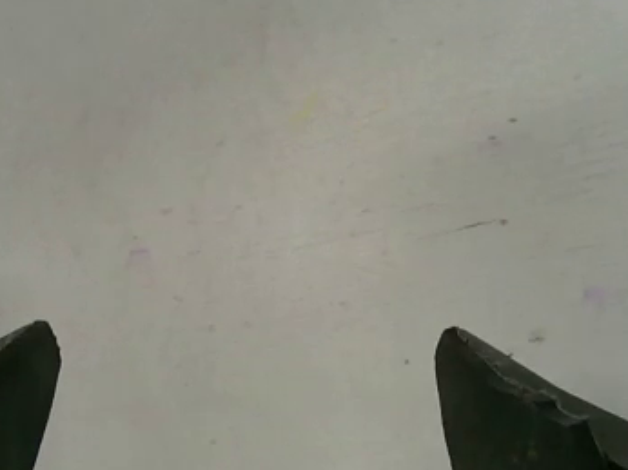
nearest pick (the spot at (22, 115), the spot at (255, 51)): the spot at (255, 51)
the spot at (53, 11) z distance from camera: 51.6 cm
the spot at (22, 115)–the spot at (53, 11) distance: 8.4 cm
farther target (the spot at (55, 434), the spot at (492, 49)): the spot at (55, 434)
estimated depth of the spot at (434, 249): 31.4 cm
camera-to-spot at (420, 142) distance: 31.9 cm
